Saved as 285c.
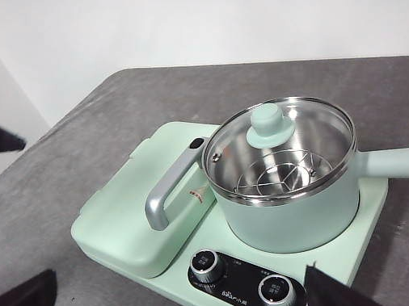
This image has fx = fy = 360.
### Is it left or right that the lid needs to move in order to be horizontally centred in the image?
left

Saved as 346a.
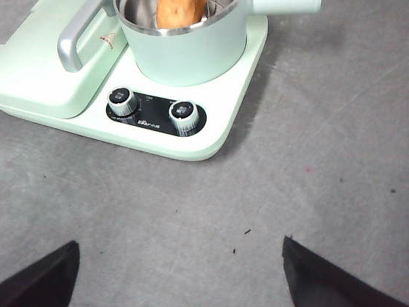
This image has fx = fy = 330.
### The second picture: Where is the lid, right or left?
left

